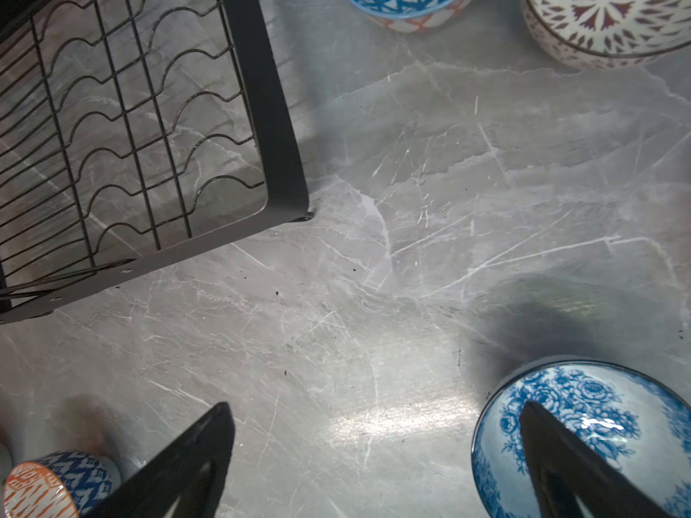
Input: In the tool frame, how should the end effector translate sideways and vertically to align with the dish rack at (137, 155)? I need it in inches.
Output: left 9.5 inches / up 1.4 inches
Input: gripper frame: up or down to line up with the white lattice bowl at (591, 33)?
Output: up
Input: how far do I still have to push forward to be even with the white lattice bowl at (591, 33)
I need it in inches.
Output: 6.1 inches
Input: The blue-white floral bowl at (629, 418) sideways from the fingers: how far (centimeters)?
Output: right 16.2 centimeters
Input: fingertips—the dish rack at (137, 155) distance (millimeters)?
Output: 346 millimeters
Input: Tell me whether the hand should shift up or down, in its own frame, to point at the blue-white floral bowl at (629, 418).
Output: down
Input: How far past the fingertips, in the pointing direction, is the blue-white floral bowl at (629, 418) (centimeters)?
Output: 5.6 centimeters
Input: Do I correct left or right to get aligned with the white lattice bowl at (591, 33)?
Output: right
